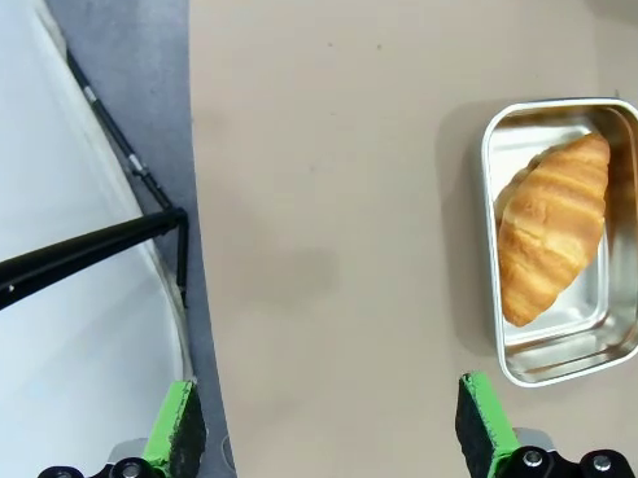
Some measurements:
Input: Work out how far the surface at (632, 253) is from the camera's viewpoint. Give it in centimetres. Number only.
Output: 31.3
Input: Depth order question: does the surface at (9, 87) come after the surface at (405, 328) going away from the camera? (Y/N)
Output: Y
Input: Is the surface at (473, 154) nearer to the camera than the surface at (149, 29), or the other way round?
Output: surface at (473, 154)
Input: What's the as-the-crow-flies distance from the surface at (473, 154) to the surface at (149, 29) in centimetres? Number only.
Output: 102.8
Input: Tell me the distance from the viewpoint to the surface at (462, 354). Give it in centimetres. Number only.
Output: 34.5
